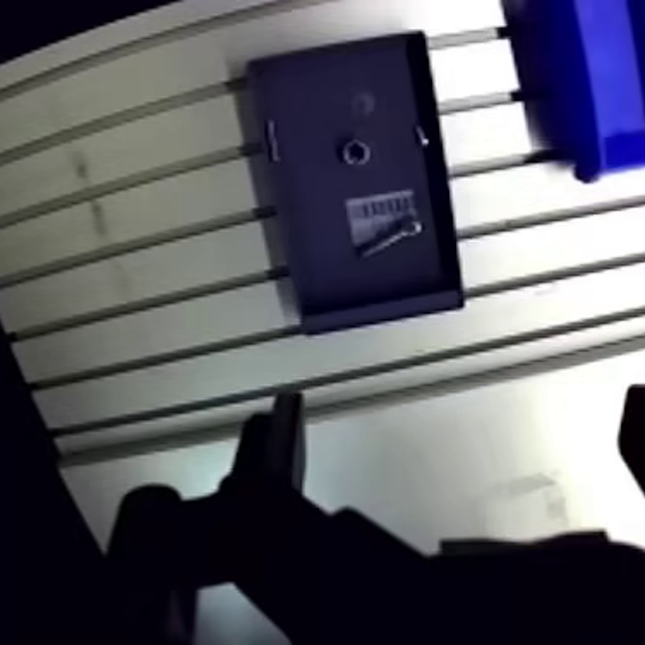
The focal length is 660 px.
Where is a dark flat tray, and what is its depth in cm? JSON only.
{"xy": [311, 187], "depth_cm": 48.1}
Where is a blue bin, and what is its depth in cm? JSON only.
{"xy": [623, 88], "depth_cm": 46.1}
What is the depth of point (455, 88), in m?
0.46
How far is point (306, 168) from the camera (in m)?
0.48
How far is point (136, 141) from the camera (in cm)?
46.8
